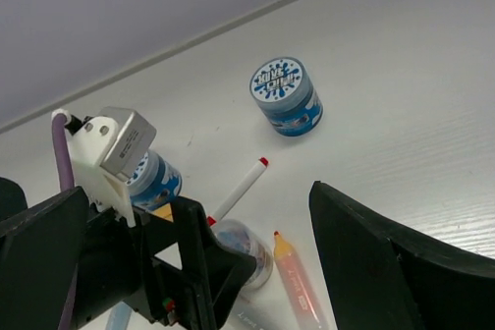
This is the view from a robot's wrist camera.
Q1. The light blue marker at <118, 315> closer than 800 mm to the fingertips? Reply YES or NO.
A1. YES.

